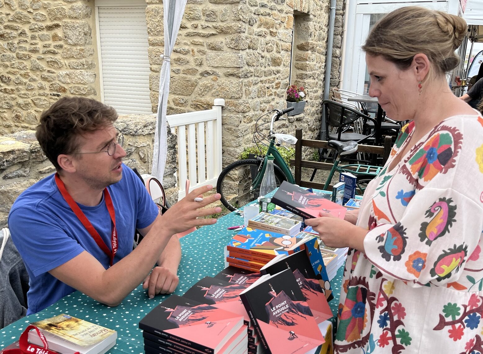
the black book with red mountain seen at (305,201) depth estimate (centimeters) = 146
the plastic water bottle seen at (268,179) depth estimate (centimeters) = 233
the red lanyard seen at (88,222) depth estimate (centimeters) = 151
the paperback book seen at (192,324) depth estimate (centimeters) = 119
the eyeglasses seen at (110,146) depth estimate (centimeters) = 156
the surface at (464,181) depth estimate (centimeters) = 111
